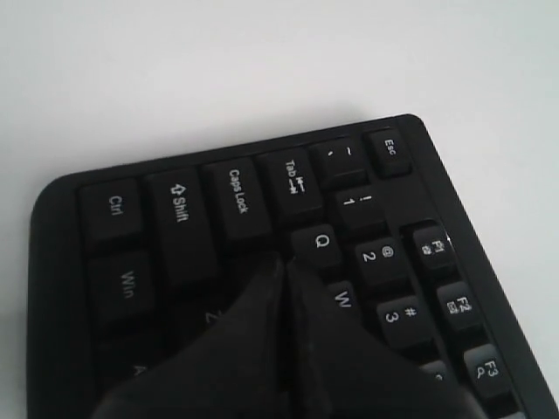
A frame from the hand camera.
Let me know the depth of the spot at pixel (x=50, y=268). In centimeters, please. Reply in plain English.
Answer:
The estimated depth of the spot at pixel (x=50, y=268) from the camera is 12.6 centimeters.
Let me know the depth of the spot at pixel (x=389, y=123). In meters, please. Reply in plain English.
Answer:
In camera coordinates, the spot at pixel (x=389, y=123) has a depth of 0.162 meters.
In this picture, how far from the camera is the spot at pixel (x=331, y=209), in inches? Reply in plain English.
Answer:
Looking through the camera, the spot at pixel (x=331, y=209) is about 5.6 inches away.
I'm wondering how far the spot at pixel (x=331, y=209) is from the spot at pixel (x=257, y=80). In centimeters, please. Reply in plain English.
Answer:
The spot at pixel (x=257, y=80) and the spot at pixel (x=331, y=209) are 7.0 centimeters apart.
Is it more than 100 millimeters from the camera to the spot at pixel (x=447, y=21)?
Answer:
yes
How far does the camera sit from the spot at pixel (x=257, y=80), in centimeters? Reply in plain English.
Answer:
From the lens, the spot at pixel (x=257, y=80) is about 18.1 centimeters away.
